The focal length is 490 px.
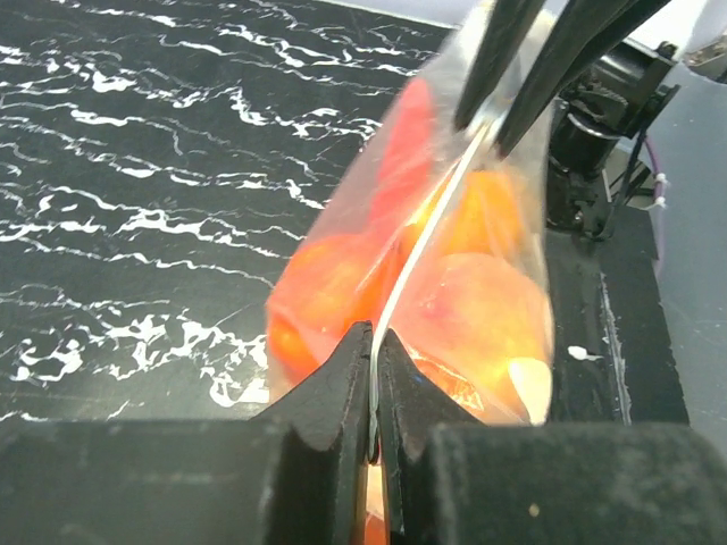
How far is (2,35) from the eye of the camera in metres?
0.53

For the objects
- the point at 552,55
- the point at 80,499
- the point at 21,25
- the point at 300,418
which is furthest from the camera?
the point at 21,25

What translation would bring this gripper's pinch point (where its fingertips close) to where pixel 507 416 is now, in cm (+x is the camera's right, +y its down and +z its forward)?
(4.7, 3.1, 2.0)

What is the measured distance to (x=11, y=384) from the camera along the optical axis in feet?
1.09

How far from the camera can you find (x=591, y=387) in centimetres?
38.4

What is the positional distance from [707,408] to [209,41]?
2.021 feet

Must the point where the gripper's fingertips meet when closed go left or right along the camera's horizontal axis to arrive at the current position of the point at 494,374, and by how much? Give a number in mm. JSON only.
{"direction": "right", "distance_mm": 44}

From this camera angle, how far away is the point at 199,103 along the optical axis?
0.51 metres

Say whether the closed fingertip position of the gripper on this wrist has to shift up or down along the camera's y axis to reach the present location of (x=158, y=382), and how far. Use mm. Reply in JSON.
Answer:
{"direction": "down", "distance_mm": 57}

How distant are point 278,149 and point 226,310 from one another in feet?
0.60

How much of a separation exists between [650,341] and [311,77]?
0.43 m

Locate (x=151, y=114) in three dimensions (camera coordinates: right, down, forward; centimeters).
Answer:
(-20.8, -15.6, 49.0)

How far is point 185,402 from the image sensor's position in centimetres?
34.1

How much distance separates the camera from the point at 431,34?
0.63m

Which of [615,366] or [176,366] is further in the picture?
[615,366]

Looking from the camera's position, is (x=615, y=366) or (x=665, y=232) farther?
(x=665, y=232)

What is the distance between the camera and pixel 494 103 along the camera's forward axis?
5.85 inches

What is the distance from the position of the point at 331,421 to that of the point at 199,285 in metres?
0.34

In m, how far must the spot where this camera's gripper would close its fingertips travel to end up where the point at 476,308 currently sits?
0.05

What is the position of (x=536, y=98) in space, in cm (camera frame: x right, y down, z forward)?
(4.9, -4.9, 13.7)

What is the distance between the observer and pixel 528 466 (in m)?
0.03

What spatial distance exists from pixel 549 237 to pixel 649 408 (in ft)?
0.57

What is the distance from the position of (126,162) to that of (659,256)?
1.682ft

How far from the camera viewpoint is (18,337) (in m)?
0.35

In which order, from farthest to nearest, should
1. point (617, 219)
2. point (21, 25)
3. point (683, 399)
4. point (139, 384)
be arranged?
point (21, 25) > point (617, 219) > point (683, 399) > point (139, 384)

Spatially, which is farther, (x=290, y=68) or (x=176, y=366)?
(x=290, y=68)

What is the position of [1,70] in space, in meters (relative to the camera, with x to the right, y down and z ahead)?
(-0.360, -0.201, 0.499)
